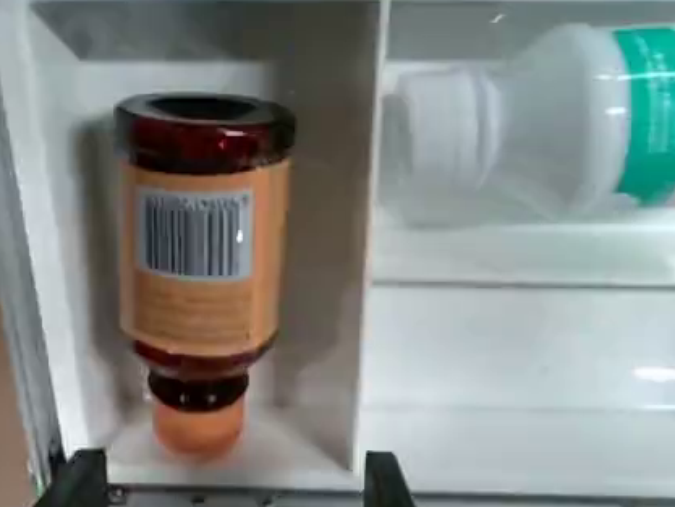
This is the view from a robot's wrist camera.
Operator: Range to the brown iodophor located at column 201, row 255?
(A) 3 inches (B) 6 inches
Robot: B
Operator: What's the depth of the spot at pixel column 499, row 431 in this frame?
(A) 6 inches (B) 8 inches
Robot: B
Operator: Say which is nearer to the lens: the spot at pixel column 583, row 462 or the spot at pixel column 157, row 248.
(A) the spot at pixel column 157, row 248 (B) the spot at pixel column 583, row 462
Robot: A
